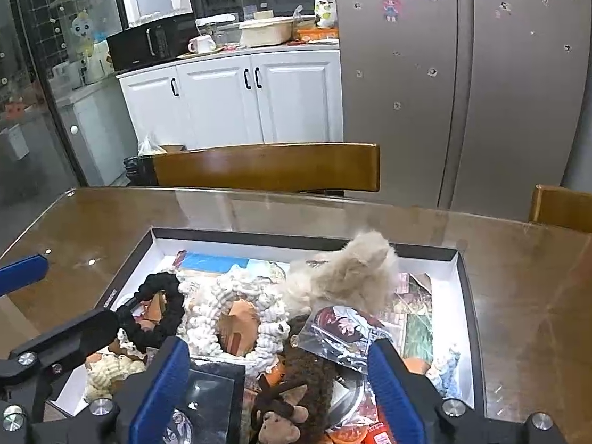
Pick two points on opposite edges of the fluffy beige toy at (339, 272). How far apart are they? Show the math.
Physical size ~ 8.6 cm
Edge pixels: (288, 273), (397, 272)
Size in pixels = sqrt((397 - 288)**2 + (273 - 272)**2) = 109 px
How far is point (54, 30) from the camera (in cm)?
114.2
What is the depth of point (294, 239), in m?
0.302
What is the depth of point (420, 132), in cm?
101.4
